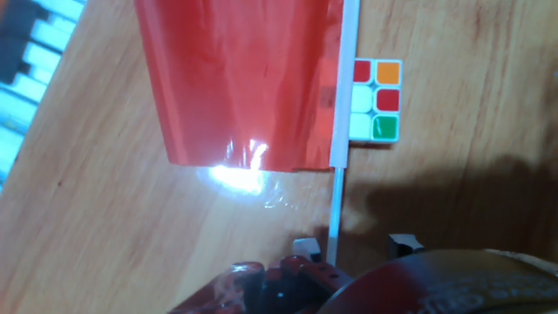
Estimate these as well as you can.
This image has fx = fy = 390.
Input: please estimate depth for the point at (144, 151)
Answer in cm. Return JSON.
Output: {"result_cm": 32.0}
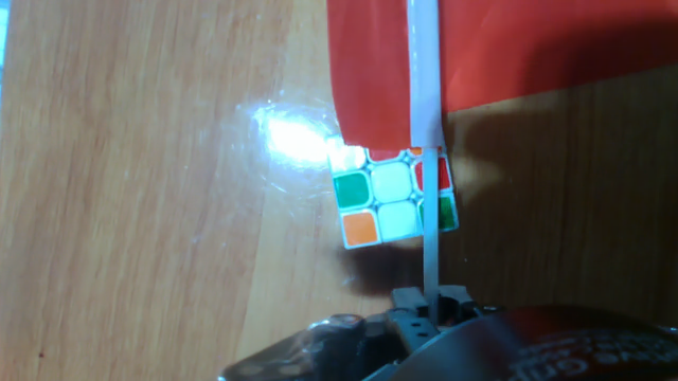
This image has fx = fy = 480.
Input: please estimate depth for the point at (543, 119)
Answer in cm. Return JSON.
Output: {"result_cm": 27.1}
